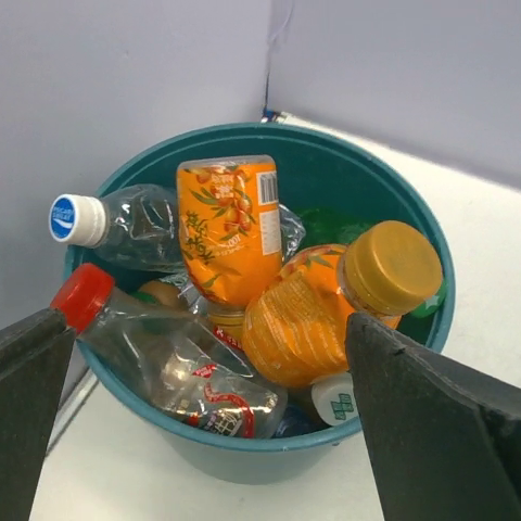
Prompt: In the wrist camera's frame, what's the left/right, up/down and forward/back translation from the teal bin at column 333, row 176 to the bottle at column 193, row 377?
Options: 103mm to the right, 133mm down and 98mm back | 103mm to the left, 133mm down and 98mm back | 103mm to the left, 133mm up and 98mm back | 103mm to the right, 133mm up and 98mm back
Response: 103mm to the left, 133mm down and 98mm back

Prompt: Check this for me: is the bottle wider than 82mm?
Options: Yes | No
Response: No

